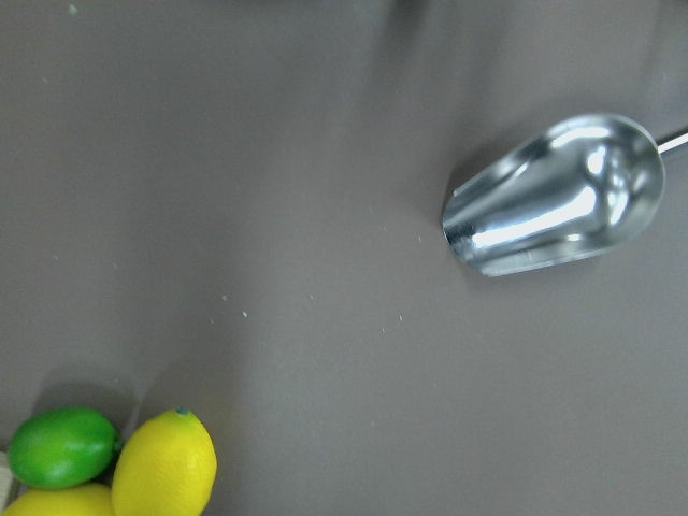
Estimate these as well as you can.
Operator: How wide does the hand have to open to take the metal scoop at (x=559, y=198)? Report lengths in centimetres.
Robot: The metal scoop at (x=559, y=198): about 9.3 centimetres.
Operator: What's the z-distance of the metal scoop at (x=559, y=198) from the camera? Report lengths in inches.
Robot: Approximately 13.8 inches.
